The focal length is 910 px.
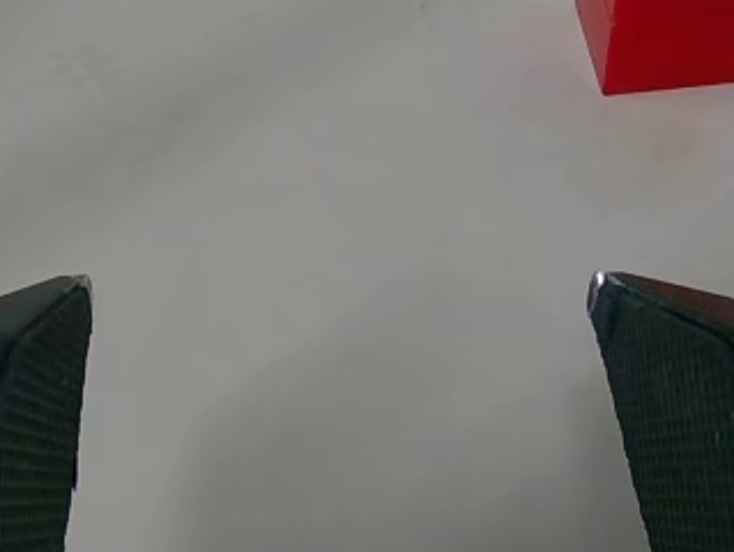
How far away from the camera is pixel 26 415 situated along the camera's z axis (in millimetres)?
74

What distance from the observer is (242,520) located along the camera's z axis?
5.06 inches

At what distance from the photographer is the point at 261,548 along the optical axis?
0.127 meters

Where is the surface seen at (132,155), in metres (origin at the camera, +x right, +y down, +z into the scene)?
(-0.048, -0.025, 0.182)

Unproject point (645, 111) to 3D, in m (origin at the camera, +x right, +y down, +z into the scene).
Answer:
(0.053, -0.032, 0.179)

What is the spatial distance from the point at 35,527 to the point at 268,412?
63 mm

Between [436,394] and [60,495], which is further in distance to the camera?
[436,394]

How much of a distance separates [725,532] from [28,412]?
5.8 cm

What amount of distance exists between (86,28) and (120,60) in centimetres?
1.7

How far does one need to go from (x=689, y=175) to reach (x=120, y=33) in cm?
12.7

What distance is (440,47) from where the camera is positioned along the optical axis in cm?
19.3

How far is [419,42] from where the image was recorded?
0.636 ft

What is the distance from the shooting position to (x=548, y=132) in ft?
0.581

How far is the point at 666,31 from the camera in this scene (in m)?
0.169

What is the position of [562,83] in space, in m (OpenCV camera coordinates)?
(0.039, -0.039, 0.185)

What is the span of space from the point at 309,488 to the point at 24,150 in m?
0.101

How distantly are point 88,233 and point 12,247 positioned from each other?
0.015m

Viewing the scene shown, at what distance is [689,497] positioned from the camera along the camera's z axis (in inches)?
3.38

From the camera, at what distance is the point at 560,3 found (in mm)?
198

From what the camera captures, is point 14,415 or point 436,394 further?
point 436,394
